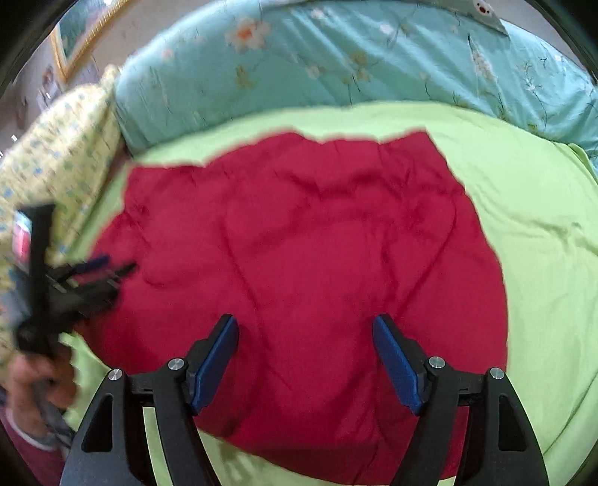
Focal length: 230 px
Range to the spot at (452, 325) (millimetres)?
Roughly 103 millimeters.
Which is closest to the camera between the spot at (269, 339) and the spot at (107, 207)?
The spot at (269, 339) is nearer the lens.
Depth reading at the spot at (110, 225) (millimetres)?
About 249 millimeters.
